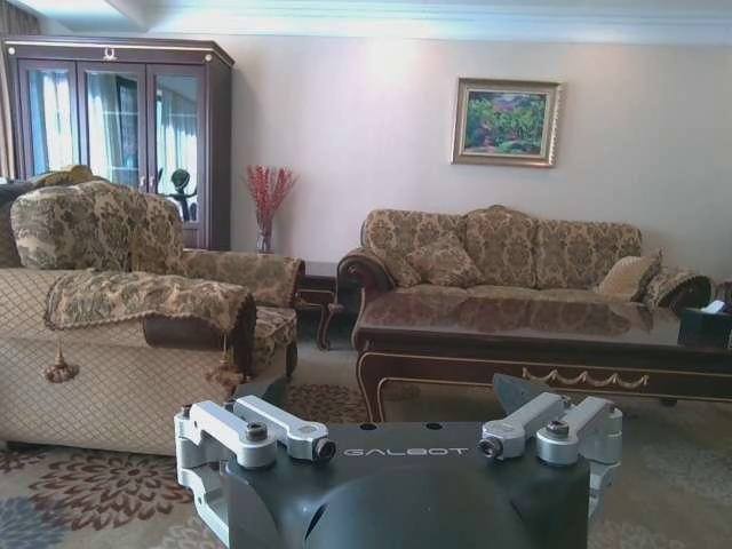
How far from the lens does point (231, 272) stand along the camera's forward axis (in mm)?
2305

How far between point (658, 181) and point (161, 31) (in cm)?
411.8

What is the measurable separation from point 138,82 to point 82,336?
8.430ft

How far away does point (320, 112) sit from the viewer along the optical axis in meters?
3.606

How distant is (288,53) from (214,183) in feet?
3.963

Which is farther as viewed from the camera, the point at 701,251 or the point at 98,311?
the point at 701,251

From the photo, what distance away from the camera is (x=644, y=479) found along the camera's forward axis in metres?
1.649

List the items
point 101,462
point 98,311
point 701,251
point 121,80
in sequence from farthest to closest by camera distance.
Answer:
point 701,251 → point 121,80 → point 101,462 → point 98,311

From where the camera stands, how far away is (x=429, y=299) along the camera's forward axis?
234.7 centimetres

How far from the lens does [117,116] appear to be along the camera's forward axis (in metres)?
3.350

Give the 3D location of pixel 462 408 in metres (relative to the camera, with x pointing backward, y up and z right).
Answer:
(-2.203, -0.629, 0.467)

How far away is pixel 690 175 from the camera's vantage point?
348.2 cm

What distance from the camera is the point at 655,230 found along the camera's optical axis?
11.661 ft

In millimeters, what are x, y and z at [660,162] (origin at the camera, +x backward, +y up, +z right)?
(-3487, 919, 2291)

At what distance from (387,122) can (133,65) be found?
1.904 meters

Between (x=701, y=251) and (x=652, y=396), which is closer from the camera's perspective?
(x=652, y=396)

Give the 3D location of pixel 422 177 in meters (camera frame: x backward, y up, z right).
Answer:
(-3.628, 0.827, 0.446)

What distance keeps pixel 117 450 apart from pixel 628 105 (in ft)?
12.994

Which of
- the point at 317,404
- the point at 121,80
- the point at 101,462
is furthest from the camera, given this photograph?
the point at 121,80

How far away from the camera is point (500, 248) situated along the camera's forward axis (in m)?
3.346

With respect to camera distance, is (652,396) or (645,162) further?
(645,162)

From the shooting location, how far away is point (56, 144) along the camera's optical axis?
3.397 meters

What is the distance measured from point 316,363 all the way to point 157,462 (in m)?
1.245
